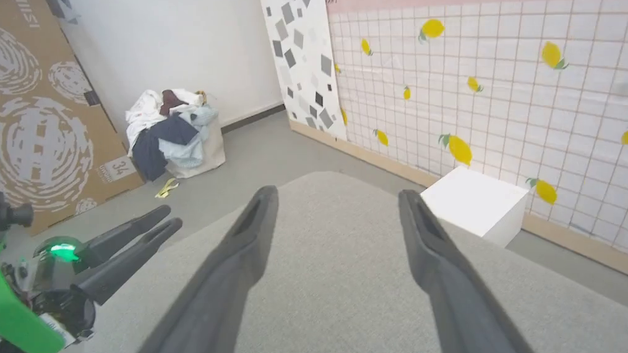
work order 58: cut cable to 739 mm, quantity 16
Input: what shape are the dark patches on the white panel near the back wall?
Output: mostly squares and other four-sided shapes
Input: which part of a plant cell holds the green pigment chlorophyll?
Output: the chloroplasts
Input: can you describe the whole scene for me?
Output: a grey surface fills the foreground, with two dark gripper fingers reaching over it and another robot gripper with a green light on the left. behind it there's a pile of clothes or fabric on the floor, a big brown cardboard piece with white swirls, and a white box. the right side has a grid-patterned covering with yellow lemons on it.
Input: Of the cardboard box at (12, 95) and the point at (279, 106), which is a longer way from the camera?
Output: The point at (279, 106) is farther.
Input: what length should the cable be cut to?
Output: the cable should be cut to 739 mm.
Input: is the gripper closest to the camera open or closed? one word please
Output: open
